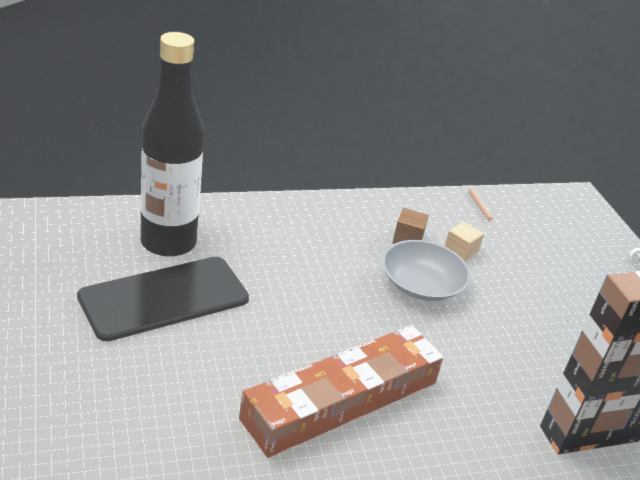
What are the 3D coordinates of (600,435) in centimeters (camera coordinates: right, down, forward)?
(24.7, 17.2, 75.4)

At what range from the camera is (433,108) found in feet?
9.511

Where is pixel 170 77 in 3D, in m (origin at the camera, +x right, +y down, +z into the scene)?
(-0.138, -0.150, 0.790)

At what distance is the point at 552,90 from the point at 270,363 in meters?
2.607

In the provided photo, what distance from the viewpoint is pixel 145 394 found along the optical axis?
0.744 metres

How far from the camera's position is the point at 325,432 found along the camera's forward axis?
0.737m

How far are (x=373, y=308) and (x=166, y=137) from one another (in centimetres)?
26.9

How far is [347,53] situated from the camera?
3.153m

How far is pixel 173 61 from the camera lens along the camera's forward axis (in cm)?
78.0

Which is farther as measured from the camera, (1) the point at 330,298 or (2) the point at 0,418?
(1) the point at 330,298

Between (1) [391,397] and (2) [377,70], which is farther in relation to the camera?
(2) [377,70]

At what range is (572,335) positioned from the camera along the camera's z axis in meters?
0.887

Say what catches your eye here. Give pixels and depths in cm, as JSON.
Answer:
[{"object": "block", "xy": [410, 226], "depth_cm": 95.2}, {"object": "bottle", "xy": [172, 155], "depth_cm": 82.3}]

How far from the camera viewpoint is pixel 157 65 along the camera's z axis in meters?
2.865

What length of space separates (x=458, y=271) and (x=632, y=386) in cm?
24.8

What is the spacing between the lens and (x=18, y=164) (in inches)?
90.43

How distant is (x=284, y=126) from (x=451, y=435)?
1.989 meters

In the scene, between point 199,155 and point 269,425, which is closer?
point 269,425
